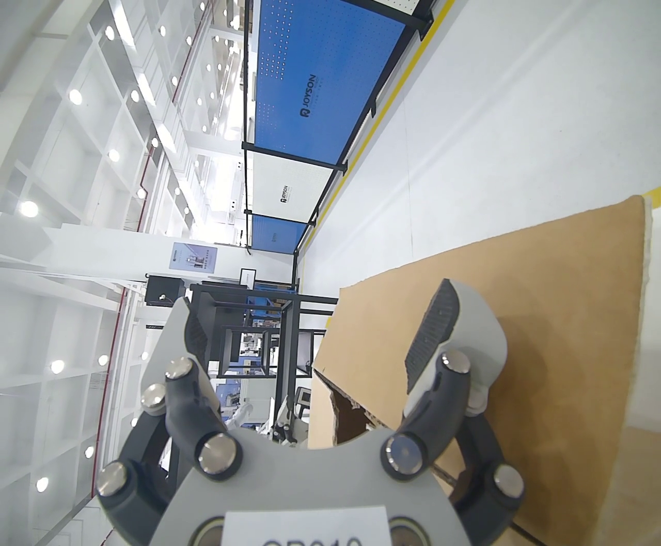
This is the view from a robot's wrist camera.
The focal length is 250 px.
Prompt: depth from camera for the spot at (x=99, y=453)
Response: 4.38 m

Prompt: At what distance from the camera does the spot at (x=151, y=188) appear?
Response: 5.07 m

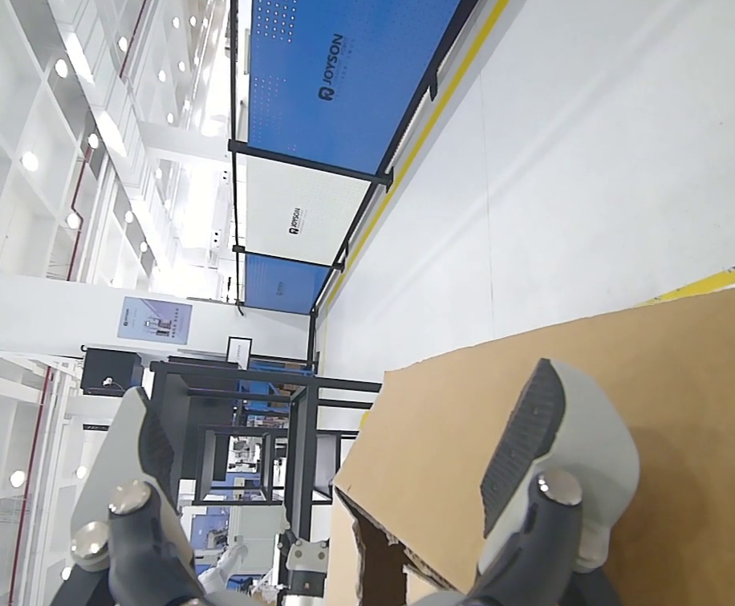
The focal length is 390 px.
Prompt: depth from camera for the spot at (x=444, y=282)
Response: 1.96 m

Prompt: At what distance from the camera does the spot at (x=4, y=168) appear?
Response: 3.91 m

